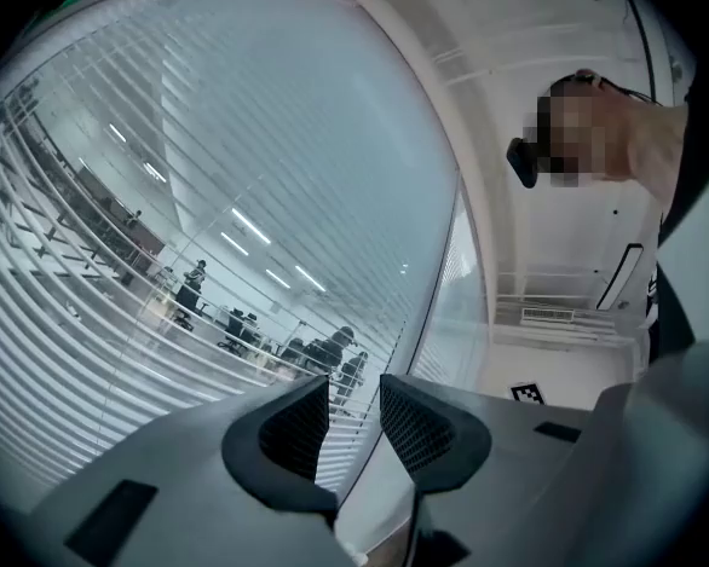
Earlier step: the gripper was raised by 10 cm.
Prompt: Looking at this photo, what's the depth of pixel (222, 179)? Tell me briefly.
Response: Around 17.2cm.

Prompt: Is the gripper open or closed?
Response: The gripper is open.

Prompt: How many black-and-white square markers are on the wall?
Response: There is one black-and-white marker on the wall.

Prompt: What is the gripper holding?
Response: Nothing.

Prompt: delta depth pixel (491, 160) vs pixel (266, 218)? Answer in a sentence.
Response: Pixel (491, 160) sits 118.4cm further back.

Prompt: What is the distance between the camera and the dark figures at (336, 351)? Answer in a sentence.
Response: That's 30.4cm.

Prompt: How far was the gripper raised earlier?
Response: 10 cm

